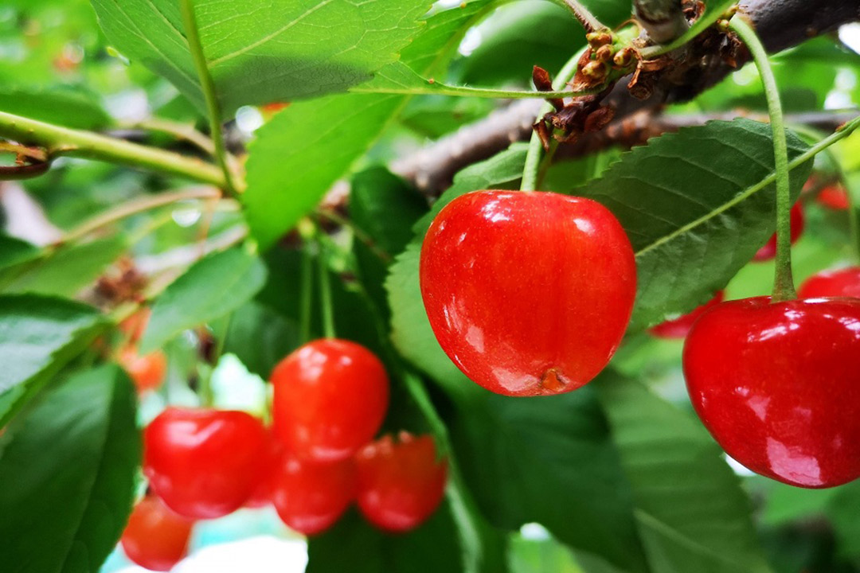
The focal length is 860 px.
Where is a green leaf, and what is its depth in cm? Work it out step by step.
Location: (695, 208)
Endpoints: (631, 327), (760, 122)
Span in pixels = √((760 − 631)² + (327 − 122)²) = 242 px
True span ≈ 3.0 cm
Depth = focal length × true span / span in pixels = 860 × 3.0 / 242 = 10.7 cm
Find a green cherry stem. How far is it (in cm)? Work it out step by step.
Location: (781, 157)
Endpoints: (742, 18), (791, 296)
Span in pixels = √((791 − 742)² + (296 − 18)²) = 282 px
True span ≈ 3.2 cm
Depth = focal length × true span / span in pixels = 860 × 3.2 / 282 = 9.8 cm
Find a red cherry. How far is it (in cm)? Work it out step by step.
Location: (527, 289)
Endpoints: (424, 240), (623, 332)
Span in pixels = √((623 − 424)² + (332 − 240)²) = 219 px
True span ≈ 2.3 cm
Depth = focal length × true span / span in pixels = 860 × 2.3 / 219 = 9.0 cm
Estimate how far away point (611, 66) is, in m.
0.10
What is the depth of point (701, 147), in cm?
10.5
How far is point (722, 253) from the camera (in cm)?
10.6
